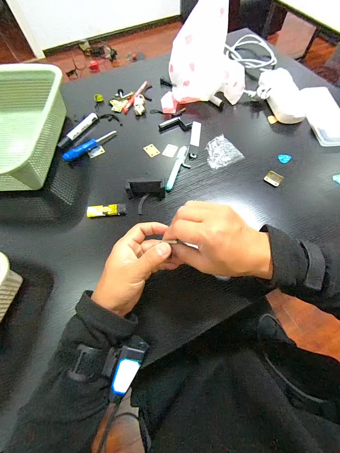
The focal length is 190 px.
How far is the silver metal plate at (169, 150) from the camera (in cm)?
47.3
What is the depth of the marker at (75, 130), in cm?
49.9
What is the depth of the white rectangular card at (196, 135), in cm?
48.6
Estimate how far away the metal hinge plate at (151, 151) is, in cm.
47.4
